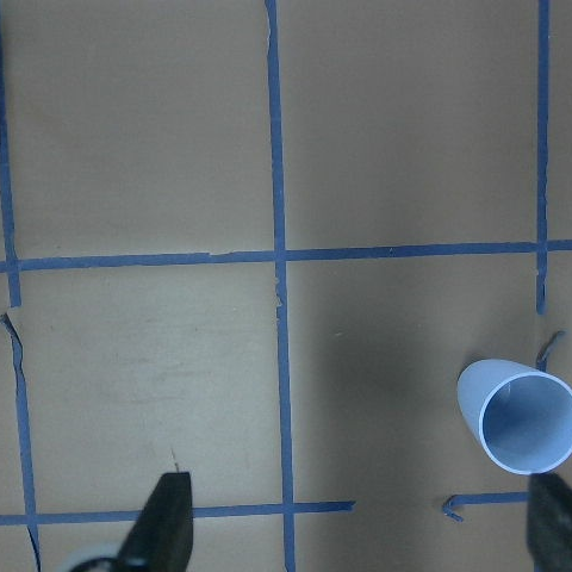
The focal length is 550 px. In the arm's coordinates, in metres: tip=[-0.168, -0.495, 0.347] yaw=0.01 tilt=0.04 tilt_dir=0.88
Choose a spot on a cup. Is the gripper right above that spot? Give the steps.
Cup: pixel (522, 414)
Where the gripper would land: (317, 320)
Error right in the picture ≈ 0.181 m
Error up in the picture ≈ -0.083 m
Picture right, in the arm's axes = (cos(yaw), sin(yaw)) = (cos(0.01), sin(0.01)) = (1.000, 0.010)
Picture up, in the arm's axes = (-sin(yaw), cos(yaw)) = (-0.010, 1.000)
Move = error right × picture right + error up × picture up = 0.181 × (1.000, 0.010) + (-0.083) × (-0.010, 1.000) = (0.182, -0.081) m
Goal = tip + move = (-0.168, -0.495) + (0.182, -0.081) = (0.014, -0.576) m
Distance to move = √(0.182² + (-0.081)²) = 0.199 m
Lined up (within 0.02 m)? 0.199 ≥ 0.02, so no
